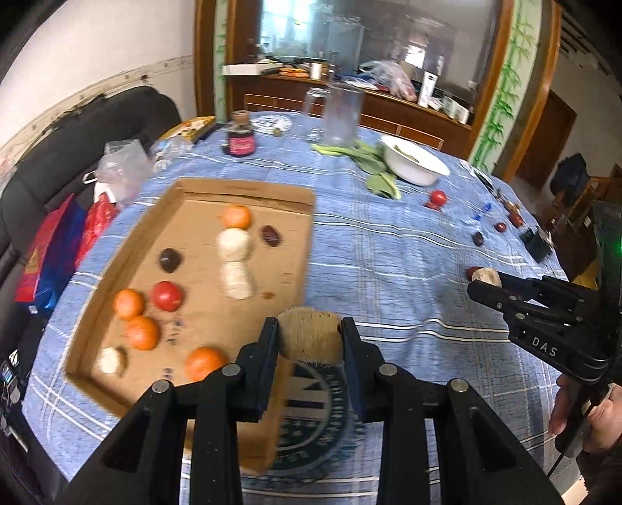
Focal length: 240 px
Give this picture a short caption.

Two grippers at work over a table of small fruits and vegetables.

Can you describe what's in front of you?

A black gripper holds a pale, rounded item over a cloth-covered table with a shallow cardboard box of small orange, red, white and dark food items, while a hand holds another black gripper on the right.

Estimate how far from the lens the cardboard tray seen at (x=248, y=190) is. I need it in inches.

about 12.0in

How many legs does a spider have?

A spider has eight legs.

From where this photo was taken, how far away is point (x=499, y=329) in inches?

about 9.2in

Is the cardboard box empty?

No, it has items in it.

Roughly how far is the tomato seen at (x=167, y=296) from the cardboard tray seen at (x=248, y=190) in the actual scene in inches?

about 7.0in

